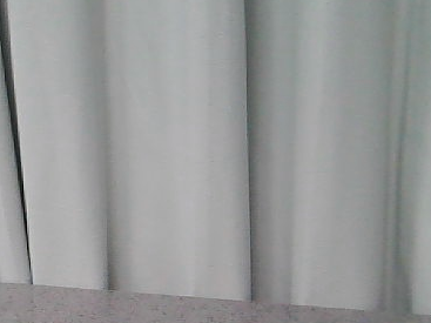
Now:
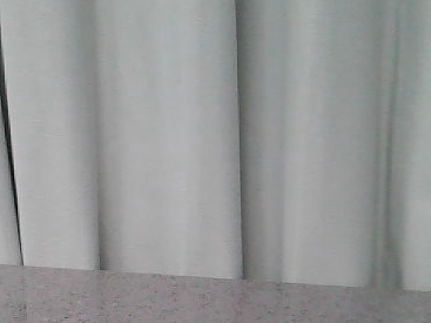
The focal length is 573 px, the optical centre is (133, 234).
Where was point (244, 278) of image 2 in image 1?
[253, 300]
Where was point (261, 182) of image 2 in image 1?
[270, 204]
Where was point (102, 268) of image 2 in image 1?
[111, 288]
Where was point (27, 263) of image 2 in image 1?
[36, 282]
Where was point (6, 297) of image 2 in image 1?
[15, 318]
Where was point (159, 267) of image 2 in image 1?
[167, 287]
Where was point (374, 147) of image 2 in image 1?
[383, 171]
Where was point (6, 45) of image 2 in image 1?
[17, 67]
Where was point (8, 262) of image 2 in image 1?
[18, 281]
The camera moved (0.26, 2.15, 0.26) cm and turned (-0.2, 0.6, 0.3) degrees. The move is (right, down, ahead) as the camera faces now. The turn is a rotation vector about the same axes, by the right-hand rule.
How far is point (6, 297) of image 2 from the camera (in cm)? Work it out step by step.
Same point in image 1: (15, 318)
Lens distortion: small
Corrected for the turn = (15, 318) rotated by (0.2, -0.6, -0.3) degrees = (9, 317)
Disparity in y = 317 - 297 = 20 px
Pixels from centre = 317 - 234 = 83 px
Depth = (focal length * move down - pixels from centre * move ahead) / disparity = (573 * 2.15 - 83 * 0.26) / 20 = (1231.95 - 21.58) / 20 = 1210.37 / 20 = 60.5 cm
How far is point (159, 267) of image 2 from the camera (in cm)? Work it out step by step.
Same point in image 1: (167, 287)
Lens distortion: small
Corrected for the turn = (167, 287) rotated by (0.2, -0.6, -0.3) degrees = (161, 285)
Disparity in y = 285 - 267 = 18 px
Pixels from centre = 285 - 234 = 51 px
Depth = (focal length * move down - pixels from centre * move ahead) / disparity = (573 * 2.15 - 51 * 0.26) / 18 = (1231.95 - 13.26) / 18 = 1218.69 / 18 = 67.7 cm
